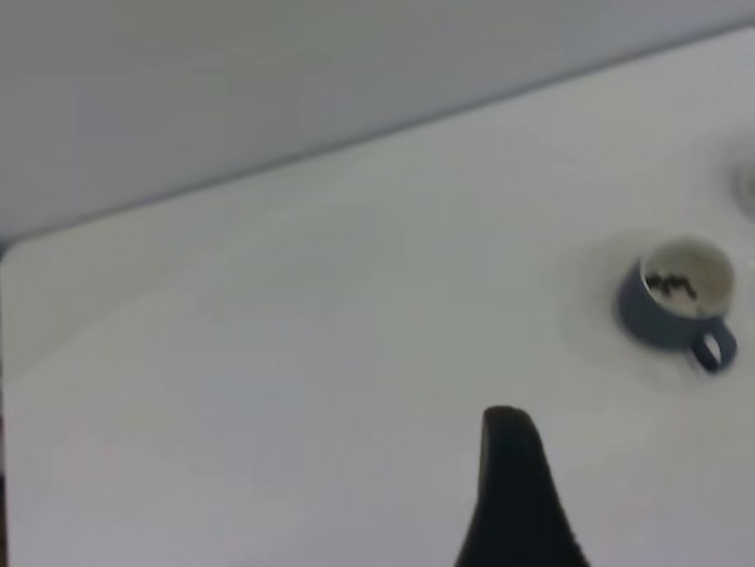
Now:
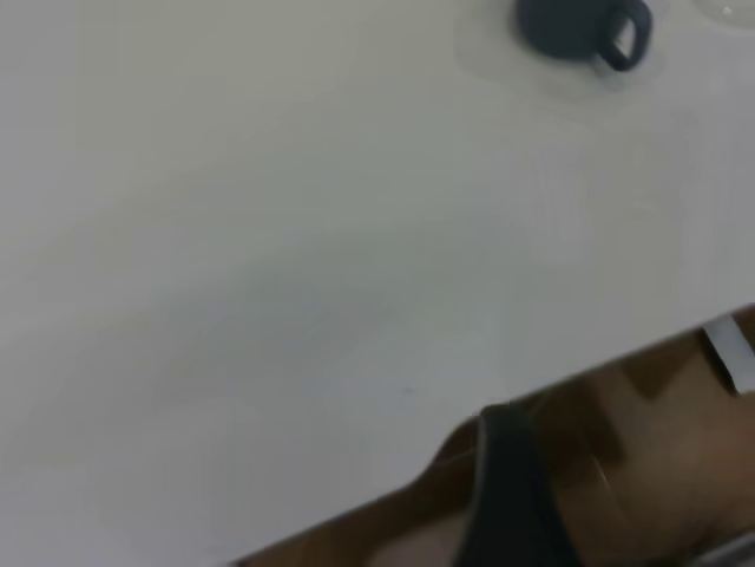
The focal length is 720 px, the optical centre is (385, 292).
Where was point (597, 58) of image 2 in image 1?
[691, 354]
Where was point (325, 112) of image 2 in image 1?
[453, 385]
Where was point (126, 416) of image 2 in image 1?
out of view
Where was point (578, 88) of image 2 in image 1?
[672, 378]
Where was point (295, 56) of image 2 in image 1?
[432, 331]
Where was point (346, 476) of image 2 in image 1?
out of view
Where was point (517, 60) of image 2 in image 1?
[619, 348]
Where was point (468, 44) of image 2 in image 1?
[577, 329]
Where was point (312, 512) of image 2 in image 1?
out of view
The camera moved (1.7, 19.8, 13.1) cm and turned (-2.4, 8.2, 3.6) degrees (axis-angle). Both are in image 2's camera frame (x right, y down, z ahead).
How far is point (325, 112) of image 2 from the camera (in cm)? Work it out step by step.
In image 1: (453, 385)
Lens distortion: small
Corrected for the turn = (453, 385) rotated by (2.4, -8.2, -3.6) degrees = (354, 353)
Disparity in y = 353 - 112 = 241 px
Pixels from centre = 353 - 292 = 61 px
Depth = (focal length * move down - pixels from centre * move ahead) / disparity = (720 * 19.8 - 61 * 13.1) / 241 = (14256 - 799.1) / 241 = 13456.9 / 241 = 55.8 cm
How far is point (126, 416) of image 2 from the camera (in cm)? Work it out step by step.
In image 1: out of view, so can't triangulate
Estimated depth ≈ 47.2 cm
